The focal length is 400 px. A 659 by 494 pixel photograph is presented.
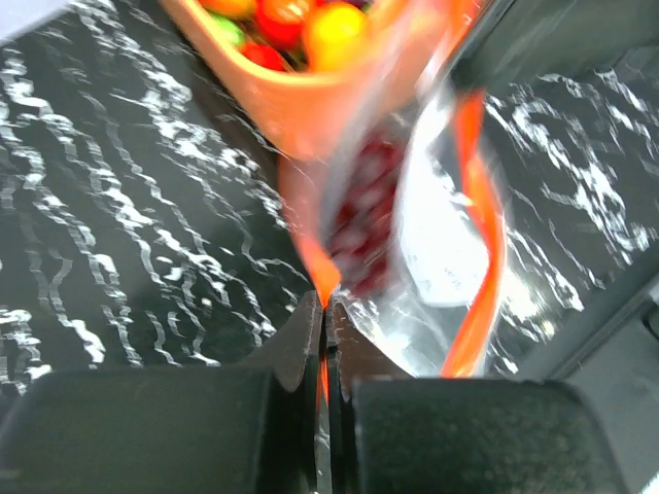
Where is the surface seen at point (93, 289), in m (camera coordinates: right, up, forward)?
(-0.257, -0.042, 0.430)

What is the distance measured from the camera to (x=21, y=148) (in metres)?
0.472

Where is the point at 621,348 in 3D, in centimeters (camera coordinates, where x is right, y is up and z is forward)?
(31.1, -10.5, 42.6)

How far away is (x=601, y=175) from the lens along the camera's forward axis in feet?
1.578

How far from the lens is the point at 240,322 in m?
0.424

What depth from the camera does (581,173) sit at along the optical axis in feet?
1.579

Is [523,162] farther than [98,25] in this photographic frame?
No

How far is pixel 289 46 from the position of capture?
0.471m

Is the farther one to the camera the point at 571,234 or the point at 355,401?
the point at 571,234

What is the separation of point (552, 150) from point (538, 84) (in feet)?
0.313

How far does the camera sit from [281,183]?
468 mm

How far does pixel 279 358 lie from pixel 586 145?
542mm

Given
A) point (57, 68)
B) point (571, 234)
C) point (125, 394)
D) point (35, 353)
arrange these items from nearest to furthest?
point (125, 394), point (35, 353), point (571, 234), point (57, 68)

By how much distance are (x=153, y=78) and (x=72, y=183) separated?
16.4 centimetres

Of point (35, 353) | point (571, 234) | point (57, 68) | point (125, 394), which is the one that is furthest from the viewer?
point (57, 68)

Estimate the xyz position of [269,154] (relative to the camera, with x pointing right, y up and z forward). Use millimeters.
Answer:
(-73, 114, 477)

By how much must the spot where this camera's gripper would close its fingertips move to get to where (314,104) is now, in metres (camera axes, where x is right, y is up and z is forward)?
(-0.012, 0.146, 0.198)

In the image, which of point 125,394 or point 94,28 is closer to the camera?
point 125,394

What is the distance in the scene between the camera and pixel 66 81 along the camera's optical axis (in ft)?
1.636

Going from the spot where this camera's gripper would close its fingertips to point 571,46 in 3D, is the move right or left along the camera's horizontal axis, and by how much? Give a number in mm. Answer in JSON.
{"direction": "right", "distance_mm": 73}

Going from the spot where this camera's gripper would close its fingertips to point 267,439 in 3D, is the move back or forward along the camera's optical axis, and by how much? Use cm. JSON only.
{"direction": "back", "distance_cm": 10.6}

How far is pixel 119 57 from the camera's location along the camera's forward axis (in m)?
0.511

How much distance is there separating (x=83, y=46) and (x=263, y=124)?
0.299m

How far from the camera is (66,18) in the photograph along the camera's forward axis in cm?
52.5

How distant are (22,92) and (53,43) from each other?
77mm

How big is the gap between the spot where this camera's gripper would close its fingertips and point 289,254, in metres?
0.299
